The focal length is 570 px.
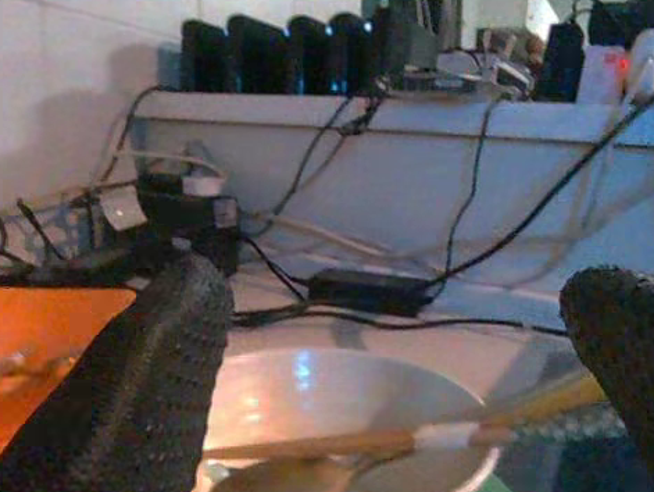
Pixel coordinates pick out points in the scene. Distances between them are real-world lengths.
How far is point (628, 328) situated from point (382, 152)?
0.57 meters

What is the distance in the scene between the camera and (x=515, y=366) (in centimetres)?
48.5

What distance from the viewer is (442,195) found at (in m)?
0.60

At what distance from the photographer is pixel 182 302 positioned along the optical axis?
3.33 inches

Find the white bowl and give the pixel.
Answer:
(431, 485)

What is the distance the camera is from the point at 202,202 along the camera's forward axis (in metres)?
0.68

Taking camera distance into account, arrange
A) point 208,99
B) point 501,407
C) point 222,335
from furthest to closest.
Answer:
point 208,99
point 501,407
point 222,335

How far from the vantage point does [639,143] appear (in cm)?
49.0

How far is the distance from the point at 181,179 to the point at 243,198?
9.3 cm

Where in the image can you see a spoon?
[282,485]

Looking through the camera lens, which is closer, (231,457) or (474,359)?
(231,457)

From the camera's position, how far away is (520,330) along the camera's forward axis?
1.848 ft

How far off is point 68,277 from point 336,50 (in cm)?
41.9

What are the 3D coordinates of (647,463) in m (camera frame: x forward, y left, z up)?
(0.078, -0.046, -0.031)

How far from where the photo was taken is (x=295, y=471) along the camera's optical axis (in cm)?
25.7

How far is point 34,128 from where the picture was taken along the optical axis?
0.71 meters

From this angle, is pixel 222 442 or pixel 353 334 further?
pixel 353 334

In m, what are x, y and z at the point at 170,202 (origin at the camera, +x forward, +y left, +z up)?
(0.671, 0.183, 0.051)

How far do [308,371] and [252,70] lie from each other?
55.6 centimetres
